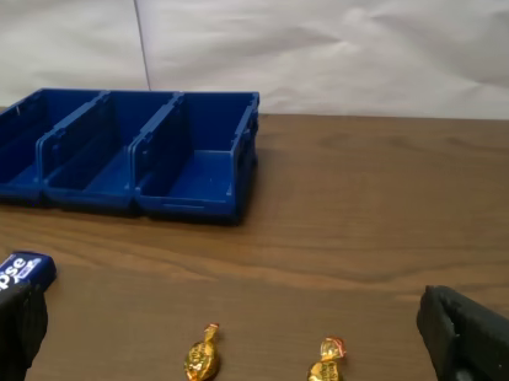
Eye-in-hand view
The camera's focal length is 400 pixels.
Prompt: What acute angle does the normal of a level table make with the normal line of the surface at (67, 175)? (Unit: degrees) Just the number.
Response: 86

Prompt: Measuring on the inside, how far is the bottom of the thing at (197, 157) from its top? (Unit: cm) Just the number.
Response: 7.9

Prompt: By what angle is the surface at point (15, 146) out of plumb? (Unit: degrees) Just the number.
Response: 6

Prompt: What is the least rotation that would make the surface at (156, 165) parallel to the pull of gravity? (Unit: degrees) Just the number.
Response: 6

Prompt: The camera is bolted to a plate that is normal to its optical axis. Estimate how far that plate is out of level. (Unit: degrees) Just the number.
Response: 56

